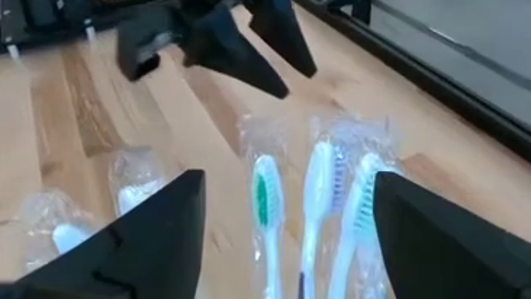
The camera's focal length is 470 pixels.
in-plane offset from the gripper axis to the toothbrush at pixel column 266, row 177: 0.2 centimeters to the left, 4.0 centimeters down
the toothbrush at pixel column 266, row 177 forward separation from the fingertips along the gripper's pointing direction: 7.9 centimeters
